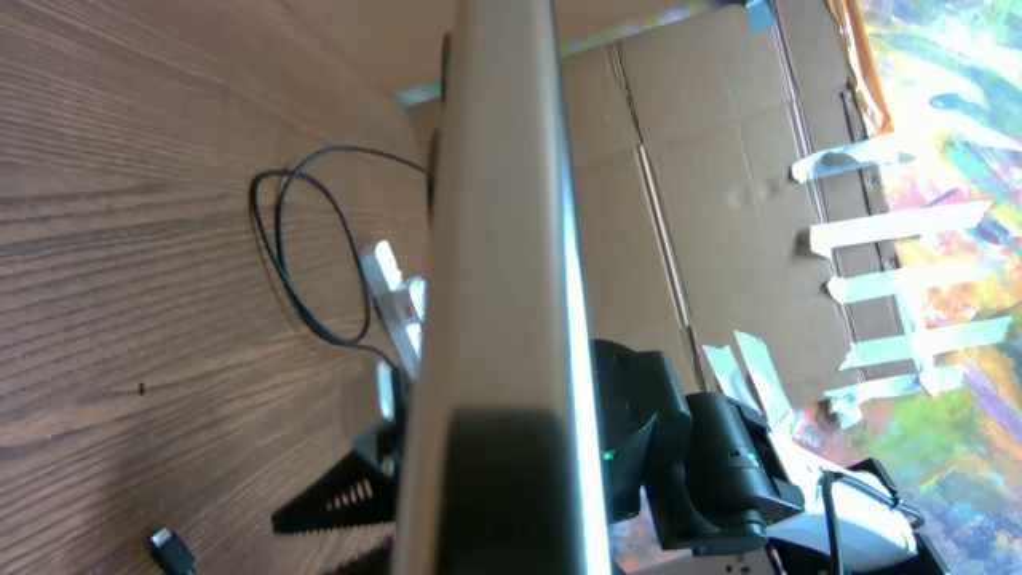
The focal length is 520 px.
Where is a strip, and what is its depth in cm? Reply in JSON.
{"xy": [928, 221], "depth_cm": 101.9}
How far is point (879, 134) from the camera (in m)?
1.005
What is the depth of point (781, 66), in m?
1.003
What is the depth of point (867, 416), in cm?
107.5
